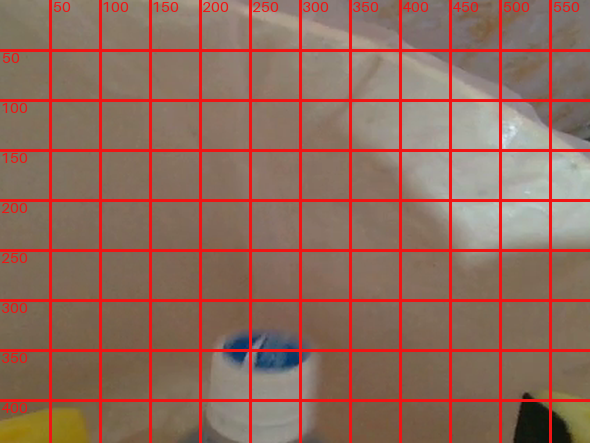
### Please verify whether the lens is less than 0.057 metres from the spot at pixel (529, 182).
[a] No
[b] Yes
a

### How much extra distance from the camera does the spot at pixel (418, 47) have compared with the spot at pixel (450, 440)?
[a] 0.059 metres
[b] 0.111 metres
a

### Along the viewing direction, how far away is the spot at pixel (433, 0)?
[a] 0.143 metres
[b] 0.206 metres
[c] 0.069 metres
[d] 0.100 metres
b

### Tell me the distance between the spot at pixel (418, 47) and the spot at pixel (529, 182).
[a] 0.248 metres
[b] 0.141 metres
b

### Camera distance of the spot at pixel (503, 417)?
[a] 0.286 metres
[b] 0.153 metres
b

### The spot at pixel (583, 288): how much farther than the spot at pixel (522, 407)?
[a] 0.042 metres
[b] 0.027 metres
b

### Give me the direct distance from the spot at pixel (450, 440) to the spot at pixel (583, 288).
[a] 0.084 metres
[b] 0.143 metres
a

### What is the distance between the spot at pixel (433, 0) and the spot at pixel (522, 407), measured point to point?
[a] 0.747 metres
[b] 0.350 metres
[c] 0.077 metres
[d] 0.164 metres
d

